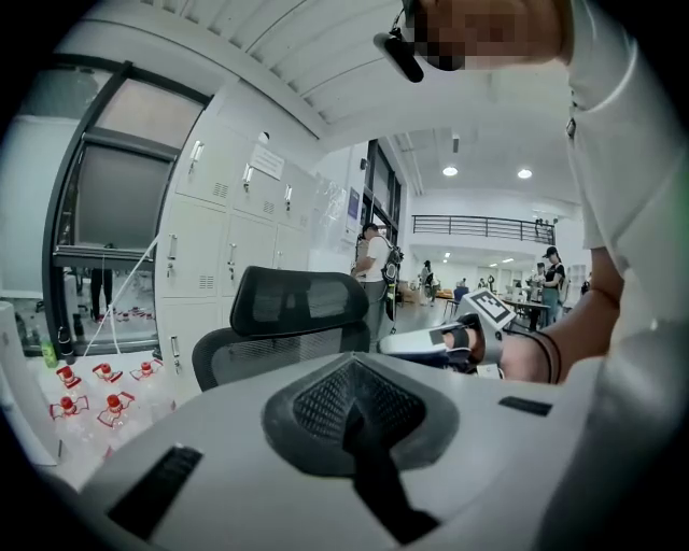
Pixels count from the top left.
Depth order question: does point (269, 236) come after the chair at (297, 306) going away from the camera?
yes
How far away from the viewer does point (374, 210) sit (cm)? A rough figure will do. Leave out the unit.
401
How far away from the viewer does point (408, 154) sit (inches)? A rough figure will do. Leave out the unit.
174
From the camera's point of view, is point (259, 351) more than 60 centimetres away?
no
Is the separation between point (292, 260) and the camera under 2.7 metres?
yes
